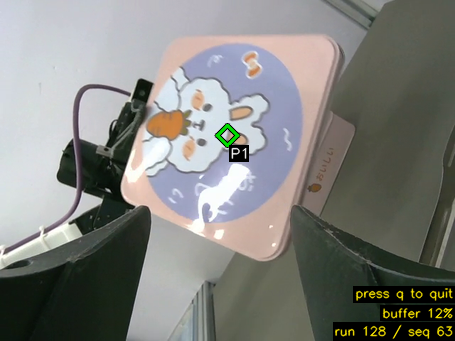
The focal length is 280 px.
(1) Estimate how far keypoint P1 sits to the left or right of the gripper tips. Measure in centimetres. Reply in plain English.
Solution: Roughly 0.4 cm to the right for keypoint P1.
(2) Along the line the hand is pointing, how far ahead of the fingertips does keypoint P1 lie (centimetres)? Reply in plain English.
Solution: About 9.9 cm.
